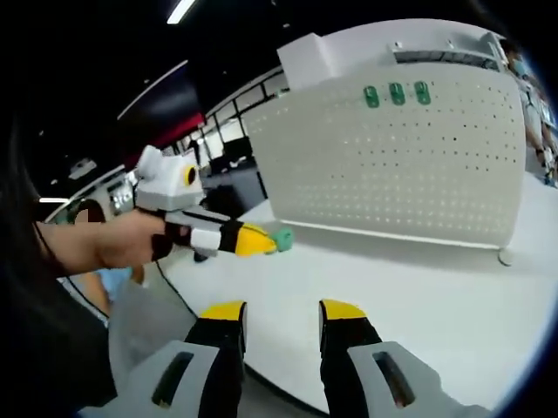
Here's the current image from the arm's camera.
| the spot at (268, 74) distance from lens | 311.5 cm |
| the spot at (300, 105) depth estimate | 36.9 cm |
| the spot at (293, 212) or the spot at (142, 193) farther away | The spot at (293, 212) |
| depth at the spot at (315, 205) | 49.7 cm |
